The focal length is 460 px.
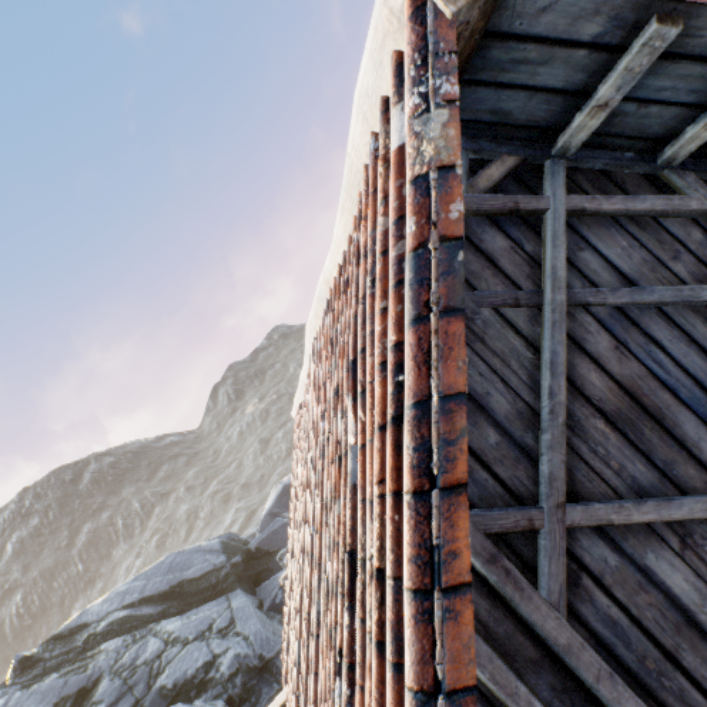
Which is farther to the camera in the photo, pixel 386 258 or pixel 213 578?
pixel 213 578

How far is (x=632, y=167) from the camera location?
2.33 metres

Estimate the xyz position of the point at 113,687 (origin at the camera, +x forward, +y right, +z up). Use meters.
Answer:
(13.50, -7.93, -11.04)

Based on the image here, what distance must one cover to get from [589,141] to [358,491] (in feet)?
6.20

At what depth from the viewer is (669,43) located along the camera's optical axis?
1.78m

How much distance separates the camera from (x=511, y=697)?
4.91 ft

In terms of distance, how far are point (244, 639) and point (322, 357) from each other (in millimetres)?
14406

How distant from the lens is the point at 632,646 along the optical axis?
166 cm

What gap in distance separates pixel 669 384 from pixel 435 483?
4.88ft

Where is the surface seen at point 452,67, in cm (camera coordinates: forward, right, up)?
(145, 28, 83)

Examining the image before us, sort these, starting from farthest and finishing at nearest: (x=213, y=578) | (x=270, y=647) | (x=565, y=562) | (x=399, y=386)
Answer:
(x=213, y=578) > (x=270, y=647) > (x=565, y=562) > (x=399, y=386)

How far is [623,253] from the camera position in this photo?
221cm

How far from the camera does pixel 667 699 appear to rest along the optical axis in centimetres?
162

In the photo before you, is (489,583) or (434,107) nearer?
(434,107)

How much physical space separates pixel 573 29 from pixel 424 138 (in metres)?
0.87

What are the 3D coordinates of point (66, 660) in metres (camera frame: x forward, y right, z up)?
(15.76, -11.11, -11.90)

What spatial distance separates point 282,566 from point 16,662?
1080 cm

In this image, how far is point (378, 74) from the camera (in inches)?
74.4

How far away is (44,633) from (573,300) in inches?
3453

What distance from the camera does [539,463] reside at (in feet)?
5.97

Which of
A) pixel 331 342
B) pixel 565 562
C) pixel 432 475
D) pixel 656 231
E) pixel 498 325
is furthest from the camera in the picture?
pixel 331 342

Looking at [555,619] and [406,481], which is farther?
[555,619]

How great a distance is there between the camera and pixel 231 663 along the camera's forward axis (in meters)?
13.4
